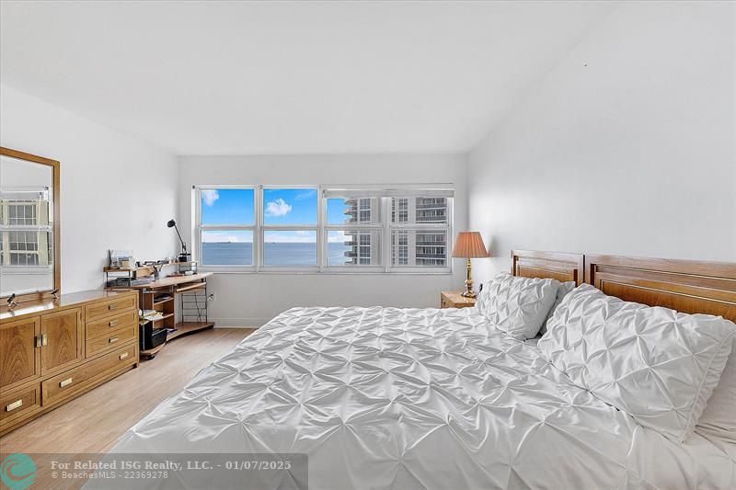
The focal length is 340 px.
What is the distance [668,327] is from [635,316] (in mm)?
142

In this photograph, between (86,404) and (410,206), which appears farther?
(410,206)

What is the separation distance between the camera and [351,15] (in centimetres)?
188

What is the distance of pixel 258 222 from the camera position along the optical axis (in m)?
5.14

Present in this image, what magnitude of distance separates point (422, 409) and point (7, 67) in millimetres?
3523

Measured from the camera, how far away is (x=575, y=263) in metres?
2.22

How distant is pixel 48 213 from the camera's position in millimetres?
3008

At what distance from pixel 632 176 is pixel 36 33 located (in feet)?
11.3

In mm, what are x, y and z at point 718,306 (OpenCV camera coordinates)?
(1331, 234, 1298)

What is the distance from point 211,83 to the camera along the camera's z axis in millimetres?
2688

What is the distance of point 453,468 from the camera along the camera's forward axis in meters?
1.04

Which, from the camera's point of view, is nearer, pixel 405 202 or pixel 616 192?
pixel 616 192

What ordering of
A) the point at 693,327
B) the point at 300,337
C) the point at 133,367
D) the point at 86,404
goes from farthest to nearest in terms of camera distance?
the point at 133,367 → the point at 86,404 → the point at 300,337 → the point at 693,327

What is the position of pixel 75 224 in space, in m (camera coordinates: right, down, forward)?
(-2.87, -0.20, 3.36)

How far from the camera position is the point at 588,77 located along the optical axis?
6.82 feet

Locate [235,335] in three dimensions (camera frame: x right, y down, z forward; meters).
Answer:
(-1.80, 1.23, 4.66)

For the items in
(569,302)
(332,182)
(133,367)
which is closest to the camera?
(569,302)

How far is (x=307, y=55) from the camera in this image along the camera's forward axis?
90.2 inches

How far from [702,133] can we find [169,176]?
214 inches

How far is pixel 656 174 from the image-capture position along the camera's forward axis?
159 cm

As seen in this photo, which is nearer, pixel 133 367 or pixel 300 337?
pixel 300 337

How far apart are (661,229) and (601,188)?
1.58 ft

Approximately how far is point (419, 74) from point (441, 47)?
36cm
